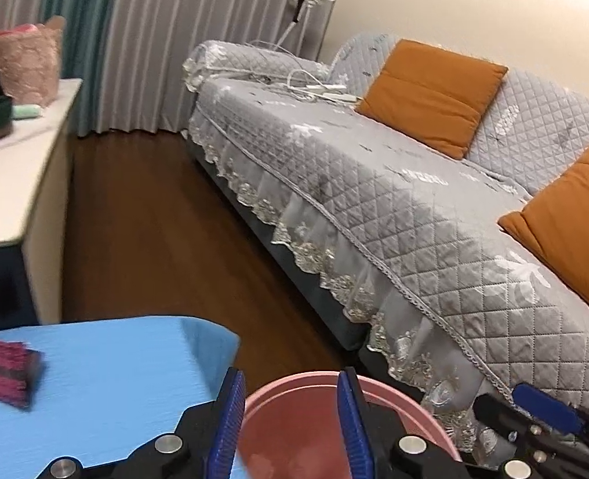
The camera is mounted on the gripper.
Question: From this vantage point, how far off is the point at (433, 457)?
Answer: 6.6 cm.

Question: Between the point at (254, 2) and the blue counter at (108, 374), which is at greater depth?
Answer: The point at (254, 2).

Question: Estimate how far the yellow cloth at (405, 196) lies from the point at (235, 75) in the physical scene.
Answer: Not in this picture.

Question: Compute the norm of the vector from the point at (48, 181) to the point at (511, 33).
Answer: 150.4 cm.

